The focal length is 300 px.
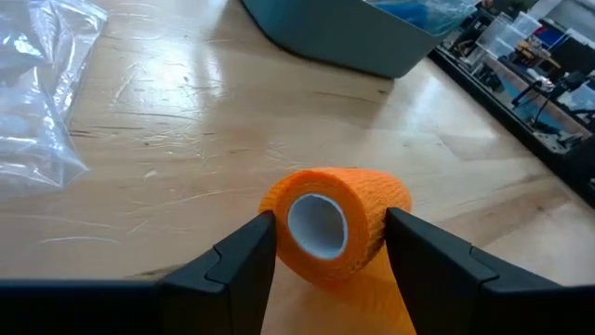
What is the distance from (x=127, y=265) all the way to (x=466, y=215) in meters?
0.260

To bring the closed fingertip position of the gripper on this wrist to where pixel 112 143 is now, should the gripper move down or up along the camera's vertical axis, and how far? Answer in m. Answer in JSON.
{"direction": "up", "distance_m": 0.031}

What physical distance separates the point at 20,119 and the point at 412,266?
0.162m

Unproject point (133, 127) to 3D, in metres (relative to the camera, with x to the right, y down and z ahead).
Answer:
(-0.085, -0.022, 0.154)

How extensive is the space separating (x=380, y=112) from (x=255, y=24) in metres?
0.166

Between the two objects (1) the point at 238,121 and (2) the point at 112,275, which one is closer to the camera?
(2) the point at 112,275

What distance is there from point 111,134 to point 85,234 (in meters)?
0.055

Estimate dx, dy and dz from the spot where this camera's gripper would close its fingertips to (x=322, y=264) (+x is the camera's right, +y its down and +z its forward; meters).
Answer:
(-0.003, 0.012, -0.012)

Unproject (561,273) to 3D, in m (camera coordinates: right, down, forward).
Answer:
(0.243, 0.096, 0.277)

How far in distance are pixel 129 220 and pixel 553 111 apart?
2.233m

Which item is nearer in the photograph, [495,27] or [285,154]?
[285,154]

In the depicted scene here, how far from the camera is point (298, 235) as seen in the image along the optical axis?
0.102 metres

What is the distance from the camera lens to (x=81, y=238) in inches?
4.27

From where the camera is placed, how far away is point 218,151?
172 millimetres

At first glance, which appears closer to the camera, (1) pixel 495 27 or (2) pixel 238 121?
(2) pixel 238 121

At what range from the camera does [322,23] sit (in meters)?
0.290

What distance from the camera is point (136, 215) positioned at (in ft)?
0.407

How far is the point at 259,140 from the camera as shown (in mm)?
196

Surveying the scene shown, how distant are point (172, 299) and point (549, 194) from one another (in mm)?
542

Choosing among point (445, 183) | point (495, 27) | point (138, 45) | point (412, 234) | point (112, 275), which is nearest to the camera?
point (412, 234)

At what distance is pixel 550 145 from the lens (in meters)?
0.548

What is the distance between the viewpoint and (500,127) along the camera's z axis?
0.575 metres

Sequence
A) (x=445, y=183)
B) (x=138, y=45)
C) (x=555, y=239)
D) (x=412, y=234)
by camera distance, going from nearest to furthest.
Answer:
(x=412, y=234), (x=138, y=45), (x=445, y=183), (x=555, y=239)

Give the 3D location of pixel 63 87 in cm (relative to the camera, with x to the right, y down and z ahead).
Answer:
(-11.7, -4.1, 14.8)

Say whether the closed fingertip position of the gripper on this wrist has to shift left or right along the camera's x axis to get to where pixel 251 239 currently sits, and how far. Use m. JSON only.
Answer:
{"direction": "left", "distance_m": 0.022}

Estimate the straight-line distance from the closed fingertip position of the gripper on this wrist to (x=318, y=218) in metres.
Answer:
0.006

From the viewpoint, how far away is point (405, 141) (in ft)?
1.011
